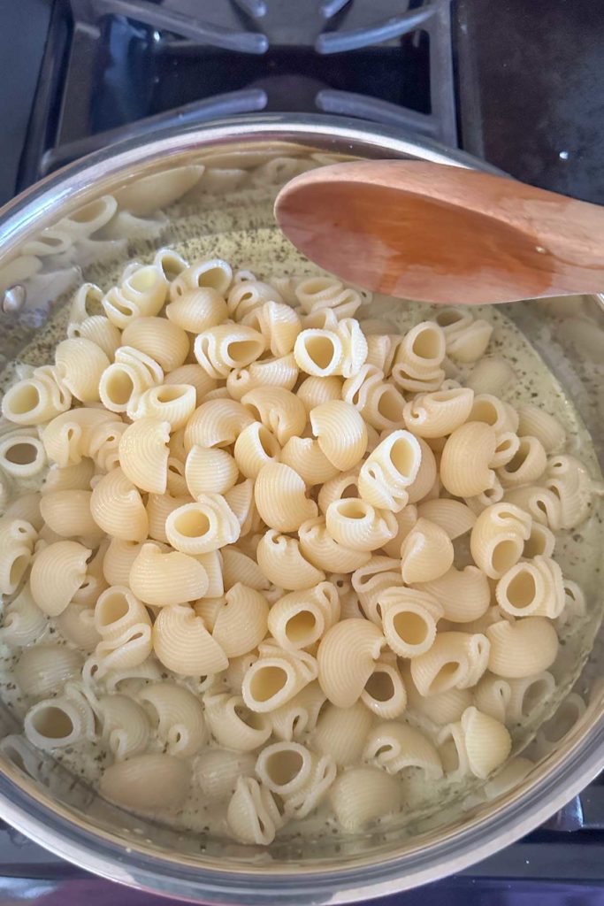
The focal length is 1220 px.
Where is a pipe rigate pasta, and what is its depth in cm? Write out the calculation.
Pixel: (147, 782)
Edge pixels: (100, 785), (189, 779)
Span in pixels = sqrt((189 - 100)**2 + (785 - 779)**2) = 89 px
Actual span ~ 3.0 cm
Distance from the camera = focal length * actual span / span in pixels = 1220 * 3.0 / 89 = 41.1 cm
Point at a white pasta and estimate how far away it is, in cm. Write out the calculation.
Pixel: (347, 659)
Edge pixels: (333, 703), (362, 619)
Span in pixels = sqrt((362 - 333)**2 + (703 - 619)**2) = 89 px
Actual span ~ 2.9 cm
Distance from the camera = focal length * actual span / span in pixels = 1220 * 2.9 / 89 = 39.8 cm
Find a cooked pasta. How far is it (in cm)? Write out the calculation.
Pixel: (402, 749)
Edge pixels: (368, 736), (441, 765)
Span in pixels = sqrt((441 - 368)**2 + (765 - 736)**2) = 79 px
Actual span ~ 2.7 cm
Distance from the camera = focal length * actual span / span in pixels = 1220 * 2.7 / 79 = 41.7 cm
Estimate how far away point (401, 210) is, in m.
0.414
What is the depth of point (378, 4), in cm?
49.0
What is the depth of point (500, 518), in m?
0.432
